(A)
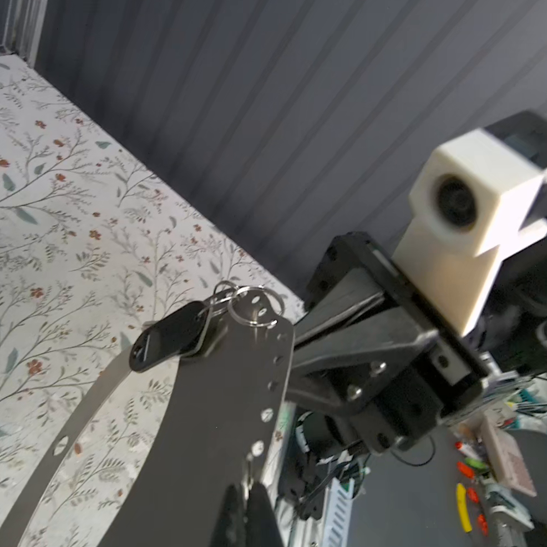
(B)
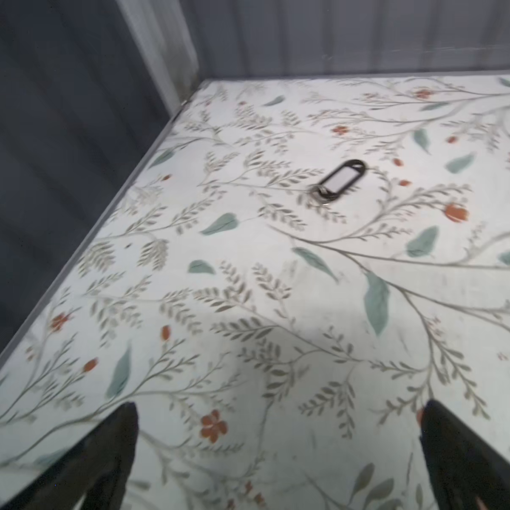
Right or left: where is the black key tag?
right
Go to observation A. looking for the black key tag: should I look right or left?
left
